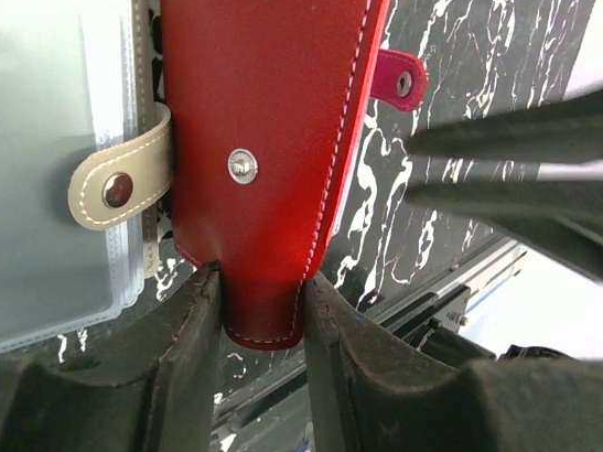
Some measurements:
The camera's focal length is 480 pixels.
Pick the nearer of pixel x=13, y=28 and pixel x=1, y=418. pixel x=1, y=418
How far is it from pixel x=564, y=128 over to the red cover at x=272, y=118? 7.4 centimeters
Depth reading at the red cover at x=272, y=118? 10.6 centimeters
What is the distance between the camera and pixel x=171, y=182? 13.4 centimeters
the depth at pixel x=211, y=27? 10.3 centimeters
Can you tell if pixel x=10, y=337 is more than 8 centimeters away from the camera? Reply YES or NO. YES
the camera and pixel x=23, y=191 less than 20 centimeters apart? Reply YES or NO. YES
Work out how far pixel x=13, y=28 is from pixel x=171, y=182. 5.4 centimeters
